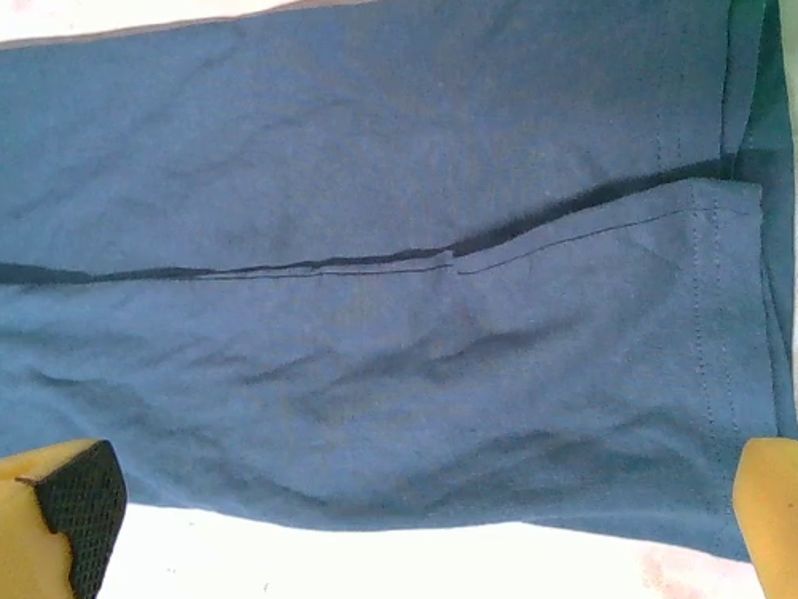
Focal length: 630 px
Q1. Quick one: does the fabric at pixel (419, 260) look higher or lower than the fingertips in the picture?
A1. In the picture, the fabric at pixel (419, 260) appears higher than the fingertips.

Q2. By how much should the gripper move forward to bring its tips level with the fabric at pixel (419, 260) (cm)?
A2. I'd say 13.9 centimetres.

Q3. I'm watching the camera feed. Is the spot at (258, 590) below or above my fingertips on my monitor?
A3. The spot at (258, 590) appears below the fingertips in the picture.

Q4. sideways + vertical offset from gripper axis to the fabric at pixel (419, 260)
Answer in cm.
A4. Move the gripper 0.2 centimetres left and 3.8 centimetres down.

